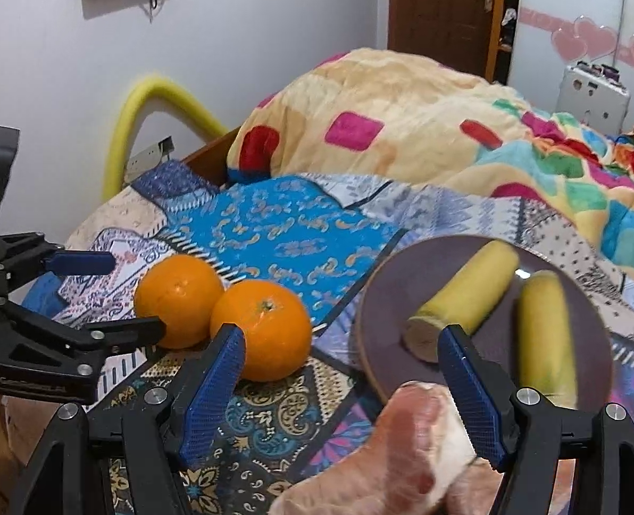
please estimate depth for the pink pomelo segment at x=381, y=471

About 12.4 centimeters.

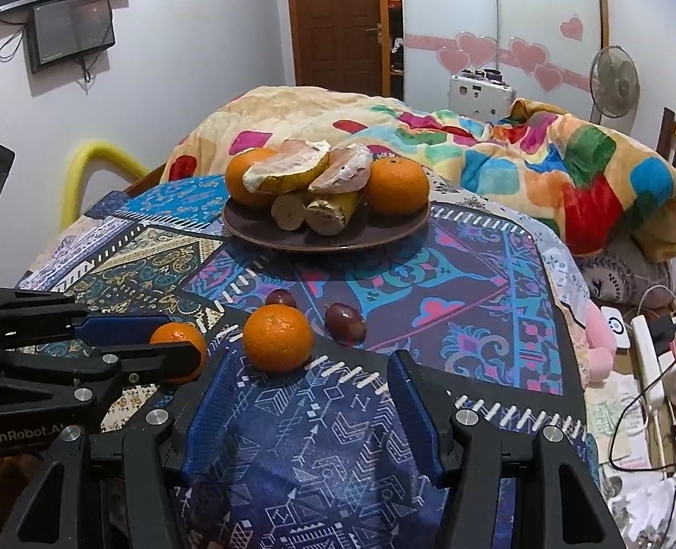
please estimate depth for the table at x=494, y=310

About 19.6 centimeters.

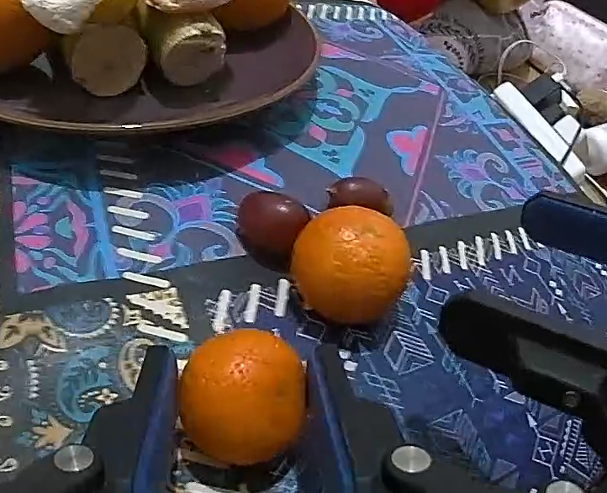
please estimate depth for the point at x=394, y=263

About 15.0 centimeters.

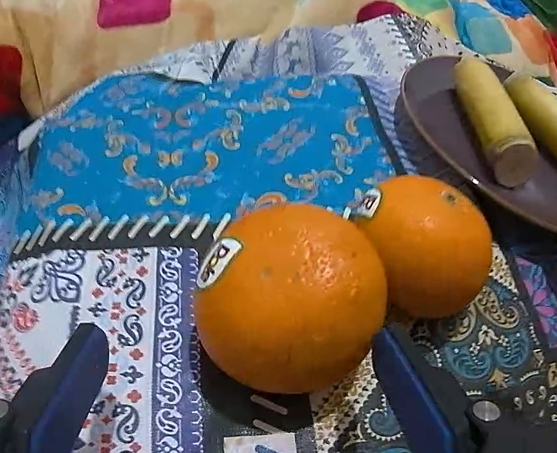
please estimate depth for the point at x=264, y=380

About 12.0 centimeters.

